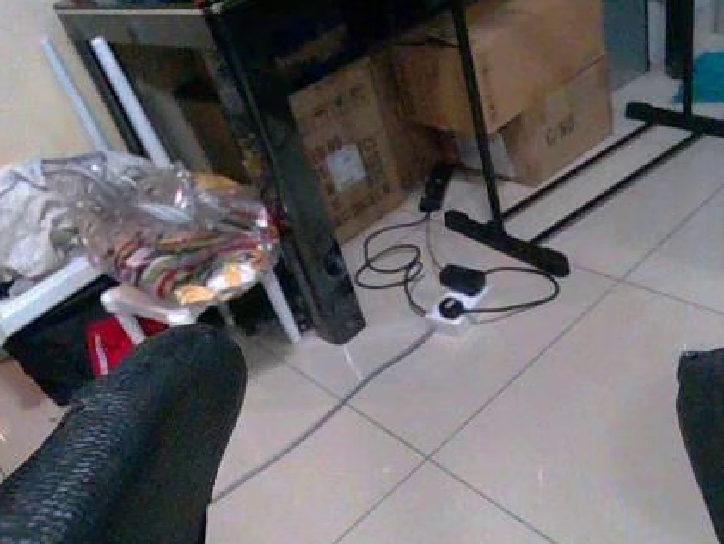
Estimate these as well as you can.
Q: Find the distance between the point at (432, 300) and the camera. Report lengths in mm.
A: roughly 1427 mm
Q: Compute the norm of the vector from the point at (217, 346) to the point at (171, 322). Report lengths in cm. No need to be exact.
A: roughly 116 cm
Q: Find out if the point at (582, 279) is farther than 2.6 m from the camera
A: no
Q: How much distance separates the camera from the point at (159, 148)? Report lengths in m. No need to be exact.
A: roughly 1.43 m
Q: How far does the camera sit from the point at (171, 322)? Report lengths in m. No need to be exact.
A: roughly 1.21 m
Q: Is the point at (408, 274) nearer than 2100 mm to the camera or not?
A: yes
